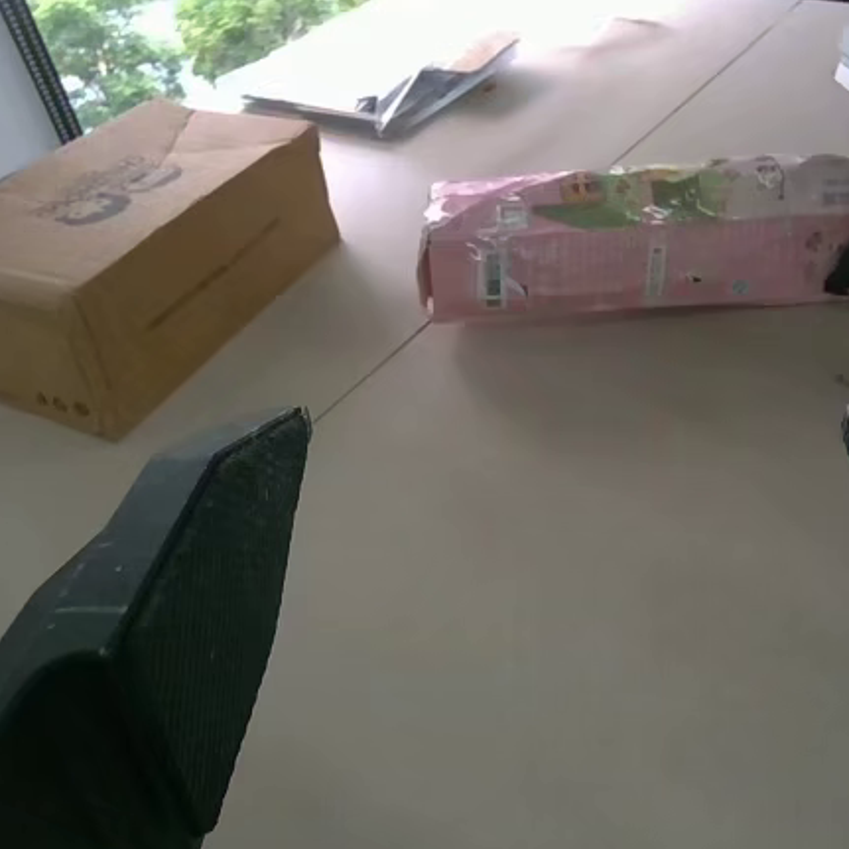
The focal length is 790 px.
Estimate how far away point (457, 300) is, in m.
0.402
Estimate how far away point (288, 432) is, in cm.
9.1
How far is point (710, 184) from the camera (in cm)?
38.2
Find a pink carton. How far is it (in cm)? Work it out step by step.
Pixel: (747, 231)
Endpoints: (665, 169), (672, 307)
Size in the image = sqrt((672 - 665)**2 + (307 - 169)**2) = 138 px
Real size ~ 6.9 cm
Distance = focal length * real size / size in the image = 790 * 6.9 / 138 = 39.5 cm
